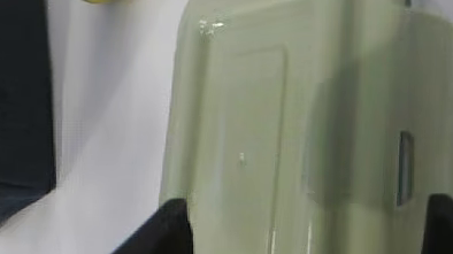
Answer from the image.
Along the gripper's pointing direction, would the box lid lie beyond a 1.5 cm advance? Answer in JSON.
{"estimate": true}

Is the box lid within 2 cm of the gripper's line of approach? Answer in JSON.
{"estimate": true}

